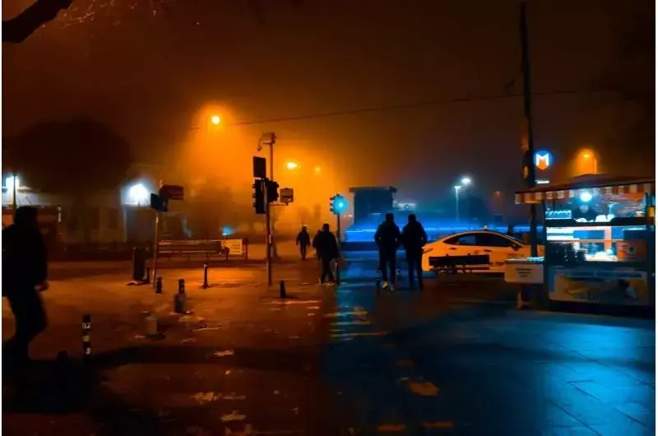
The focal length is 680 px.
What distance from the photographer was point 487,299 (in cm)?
1424

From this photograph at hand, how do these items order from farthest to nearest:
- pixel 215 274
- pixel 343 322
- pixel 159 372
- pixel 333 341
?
1. pixel 215 274
2. pixel 343 322
3. pixel 333 341
4. pixel 159 372

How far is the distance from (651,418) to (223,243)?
103 ft

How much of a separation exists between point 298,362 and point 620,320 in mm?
5742

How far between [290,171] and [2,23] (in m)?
37.6

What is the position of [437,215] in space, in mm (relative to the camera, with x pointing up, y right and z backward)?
(218, 11542, -71688)

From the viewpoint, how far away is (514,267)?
12.2 metres

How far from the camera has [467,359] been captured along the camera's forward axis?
8.20 meters

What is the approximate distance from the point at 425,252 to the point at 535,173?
5569 mm

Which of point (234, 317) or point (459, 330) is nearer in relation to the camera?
point (459, 330)

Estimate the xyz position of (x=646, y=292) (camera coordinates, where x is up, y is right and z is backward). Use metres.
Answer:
(-1.21, 5.14, -10.98)

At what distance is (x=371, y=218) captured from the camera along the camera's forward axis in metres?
46.4

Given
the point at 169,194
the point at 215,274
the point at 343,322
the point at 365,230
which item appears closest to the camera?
the point at 343,322

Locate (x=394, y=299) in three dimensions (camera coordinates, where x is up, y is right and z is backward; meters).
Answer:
(-1.74, 1.40, -14.52)

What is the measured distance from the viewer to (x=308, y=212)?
185 feet

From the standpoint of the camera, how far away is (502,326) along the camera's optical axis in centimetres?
1060

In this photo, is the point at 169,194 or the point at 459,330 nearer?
the point at 459,330

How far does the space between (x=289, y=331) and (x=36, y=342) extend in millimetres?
3748

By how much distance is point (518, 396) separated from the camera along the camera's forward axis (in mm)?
6465

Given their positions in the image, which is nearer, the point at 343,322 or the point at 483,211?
the point at 343,322

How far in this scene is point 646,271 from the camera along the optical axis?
11.0 meters

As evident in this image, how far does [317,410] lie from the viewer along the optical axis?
6.12m

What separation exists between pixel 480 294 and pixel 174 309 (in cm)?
675
